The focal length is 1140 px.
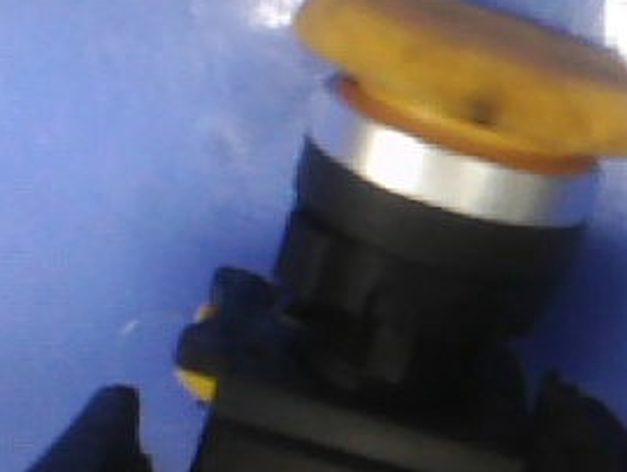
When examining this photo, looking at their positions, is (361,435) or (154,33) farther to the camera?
(154,33)

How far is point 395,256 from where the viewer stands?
4.10 inches

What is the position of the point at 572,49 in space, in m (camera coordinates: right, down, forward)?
(0.026, -0.019, 0.114)

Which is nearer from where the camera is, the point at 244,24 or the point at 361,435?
the point at 361,435

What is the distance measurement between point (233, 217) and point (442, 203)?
0.144 feet

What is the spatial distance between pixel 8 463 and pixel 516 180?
3.34 inches

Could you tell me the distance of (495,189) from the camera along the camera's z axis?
10.2 centimetres

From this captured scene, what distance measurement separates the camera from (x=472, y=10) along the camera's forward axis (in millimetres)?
116

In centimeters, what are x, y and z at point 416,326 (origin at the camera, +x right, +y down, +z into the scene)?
(1.0, 0.8, 10.6)

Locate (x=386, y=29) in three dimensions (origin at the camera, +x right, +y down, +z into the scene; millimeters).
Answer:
(7, -19, 105)

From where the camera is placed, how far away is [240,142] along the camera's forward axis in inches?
5.45

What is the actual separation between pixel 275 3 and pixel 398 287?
45 millimetres

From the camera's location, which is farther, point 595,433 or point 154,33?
point 154,33

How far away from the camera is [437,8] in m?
0.113

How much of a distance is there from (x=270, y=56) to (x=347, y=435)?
0.165ft

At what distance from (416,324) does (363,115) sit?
0.020 m

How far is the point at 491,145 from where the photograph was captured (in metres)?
0.104

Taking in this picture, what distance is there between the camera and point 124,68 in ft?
0.453

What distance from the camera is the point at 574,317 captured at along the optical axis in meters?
0.138

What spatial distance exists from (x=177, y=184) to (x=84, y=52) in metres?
0.019

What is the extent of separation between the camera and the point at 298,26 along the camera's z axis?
0.114m
